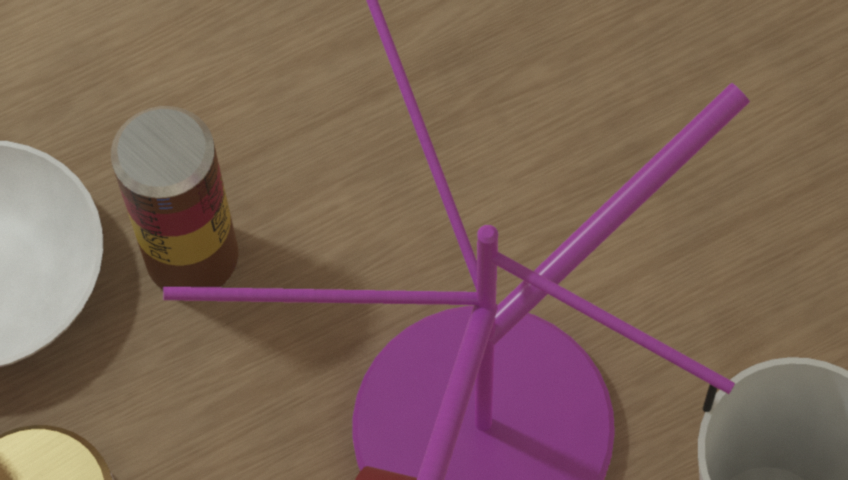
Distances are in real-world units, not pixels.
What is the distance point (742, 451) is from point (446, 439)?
0.172 metres

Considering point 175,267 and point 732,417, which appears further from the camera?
point 175,267

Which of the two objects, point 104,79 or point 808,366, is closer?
point 808,366

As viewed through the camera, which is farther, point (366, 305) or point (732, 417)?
point (366, 305)

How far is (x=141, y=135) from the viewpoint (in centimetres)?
105.6

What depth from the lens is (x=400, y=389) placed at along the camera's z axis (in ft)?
3.681

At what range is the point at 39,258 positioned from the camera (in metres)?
1.171

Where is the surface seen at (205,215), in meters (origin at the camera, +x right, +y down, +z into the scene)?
(-0.114, -0.013, 1.081)

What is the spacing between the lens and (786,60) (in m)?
1.222

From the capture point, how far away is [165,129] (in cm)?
105.7

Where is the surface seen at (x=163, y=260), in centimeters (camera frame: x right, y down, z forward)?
(-14.1, 1.1, 111.6)

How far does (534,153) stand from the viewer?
1199mm

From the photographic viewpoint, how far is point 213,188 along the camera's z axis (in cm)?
107.0

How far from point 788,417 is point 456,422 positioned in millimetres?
169

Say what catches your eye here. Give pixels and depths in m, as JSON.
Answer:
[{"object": "can", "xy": [175, 198], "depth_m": 1.048}]

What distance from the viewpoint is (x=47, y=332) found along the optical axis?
3.731 ft

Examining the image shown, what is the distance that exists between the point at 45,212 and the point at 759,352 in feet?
1.347

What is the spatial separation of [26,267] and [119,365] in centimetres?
8.1
